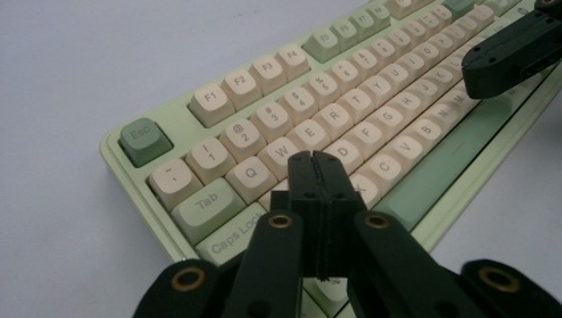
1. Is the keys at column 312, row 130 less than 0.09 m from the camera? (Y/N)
N
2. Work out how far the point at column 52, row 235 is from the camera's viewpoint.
0.141 m
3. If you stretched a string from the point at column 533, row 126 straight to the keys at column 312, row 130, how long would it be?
0.172 m
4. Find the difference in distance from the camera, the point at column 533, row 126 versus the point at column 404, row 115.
0.039 m
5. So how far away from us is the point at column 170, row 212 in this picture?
0.125 m
